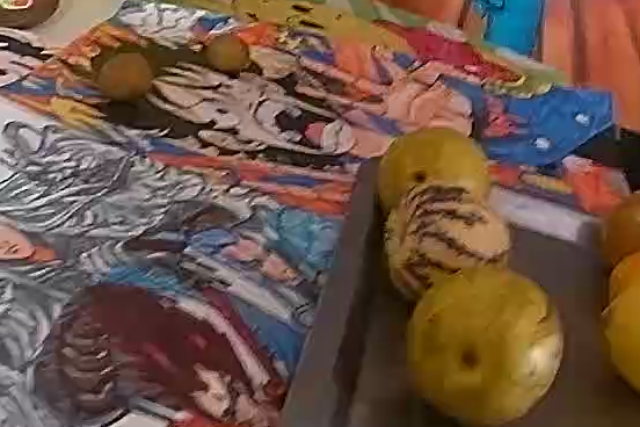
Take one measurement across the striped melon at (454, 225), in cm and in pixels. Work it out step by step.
Real size ≈ 4.6 cm
Opposite edges: (386, 256), (492, 209)
Size in the image = √((492 − 386)² + (256 − 209)²) = 116 px
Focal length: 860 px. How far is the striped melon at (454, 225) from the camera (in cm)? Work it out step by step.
Depth = focal length × real size / size in the image = 860 × 4.6 / 116 = 34.1 cm
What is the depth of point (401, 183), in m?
0.371
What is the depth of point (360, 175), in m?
0.422
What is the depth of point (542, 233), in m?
0.426
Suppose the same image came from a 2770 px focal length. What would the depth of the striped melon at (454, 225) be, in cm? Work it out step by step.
Depth = focal length × real size / size in the image = 2770 × 4.6 / 116 = 109.8 cm
